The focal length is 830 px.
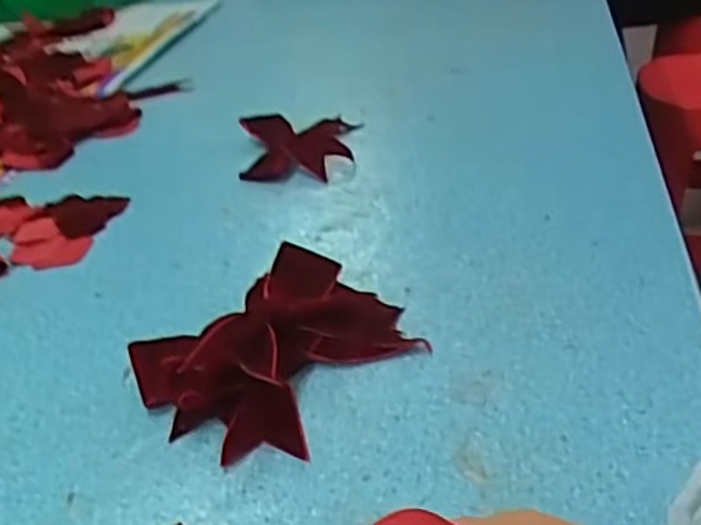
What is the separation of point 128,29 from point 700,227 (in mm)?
1413

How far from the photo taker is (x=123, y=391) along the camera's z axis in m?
0.443

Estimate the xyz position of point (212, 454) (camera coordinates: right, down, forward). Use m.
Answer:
(-0.066, 0.092, 0.398)

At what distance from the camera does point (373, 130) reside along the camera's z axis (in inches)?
29.50

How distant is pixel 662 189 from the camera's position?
58.9 centimetres

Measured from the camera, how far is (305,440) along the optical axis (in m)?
0.399

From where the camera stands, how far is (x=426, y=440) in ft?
1.285

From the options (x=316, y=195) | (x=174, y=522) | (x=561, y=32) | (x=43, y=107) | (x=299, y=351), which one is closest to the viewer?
(x=174, y=522)

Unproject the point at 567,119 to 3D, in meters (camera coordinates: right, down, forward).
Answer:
(0.222, -0.147, 0.852)

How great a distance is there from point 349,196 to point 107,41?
0.596 m

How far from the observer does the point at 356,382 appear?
1.424ft

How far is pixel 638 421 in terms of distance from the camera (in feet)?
1.277

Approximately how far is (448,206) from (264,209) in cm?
13.7

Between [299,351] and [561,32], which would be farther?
[561,32]

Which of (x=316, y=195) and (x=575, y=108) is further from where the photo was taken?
(x=575, y=108)

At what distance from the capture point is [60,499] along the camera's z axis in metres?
0.380

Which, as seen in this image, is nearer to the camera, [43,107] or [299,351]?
[299,351]

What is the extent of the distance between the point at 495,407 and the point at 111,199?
377mm

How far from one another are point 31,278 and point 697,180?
1535mm

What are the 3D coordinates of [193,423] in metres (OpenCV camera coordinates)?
(-0.078, 0.080, 0.411)

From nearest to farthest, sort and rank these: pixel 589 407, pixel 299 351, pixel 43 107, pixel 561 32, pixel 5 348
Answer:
pixel 589 407, pixel 299 351, pixel 5 348, pixel 43 107, pixel 561 32

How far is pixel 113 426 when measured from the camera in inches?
16.55

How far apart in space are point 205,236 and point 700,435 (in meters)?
0.353
